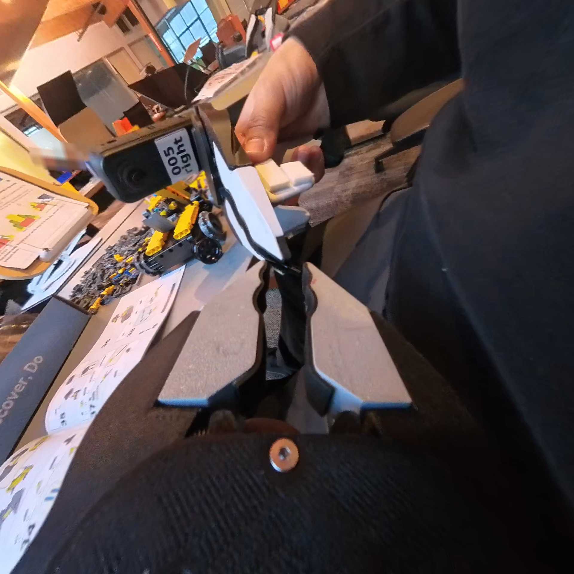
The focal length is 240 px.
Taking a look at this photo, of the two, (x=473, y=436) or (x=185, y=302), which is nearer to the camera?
(x=473, y=436)

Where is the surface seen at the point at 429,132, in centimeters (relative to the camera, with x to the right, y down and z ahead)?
(10.0, -10.8, 16.9)

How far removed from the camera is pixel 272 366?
0.679m

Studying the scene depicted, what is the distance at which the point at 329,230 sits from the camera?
39.2cm

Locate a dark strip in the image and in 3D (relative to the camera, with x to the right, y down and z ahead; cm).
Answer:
(290, 317), at (0.4, 3.9, 31.1)

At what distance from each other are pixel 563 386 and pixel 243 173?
6.32 inches

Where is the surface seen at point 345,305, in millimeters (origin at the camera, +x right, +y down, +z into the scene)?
(23, 8, 97)

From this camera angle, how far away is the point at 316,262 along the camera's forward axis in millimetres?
373

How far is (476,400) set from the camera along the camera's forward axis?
0.107 metres

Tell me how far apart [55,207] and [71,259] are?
145 mm

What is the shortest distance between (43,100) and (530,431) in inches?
93.05

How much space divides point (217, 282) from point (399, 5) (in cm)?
26.1

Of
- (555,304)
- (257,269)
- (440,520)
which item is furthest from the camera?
(257,269)

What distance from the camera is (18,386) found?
273 mm

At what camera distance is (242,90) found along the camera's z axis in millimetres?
645

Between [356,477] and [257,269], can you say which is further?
[257,269]

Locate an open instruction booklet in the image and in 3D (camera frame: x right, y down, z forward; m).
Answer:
[124, 335], at (-0.188, 0.056, 0.279)

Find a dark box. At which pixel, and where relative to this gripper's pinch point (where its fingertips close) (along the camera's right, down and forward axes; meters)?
(31, 357), offset (-0.310, 0.100, 0.140)

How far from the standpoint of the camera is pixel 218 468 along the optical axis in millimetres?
48

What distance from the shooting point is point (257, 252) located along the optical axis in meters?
0.159
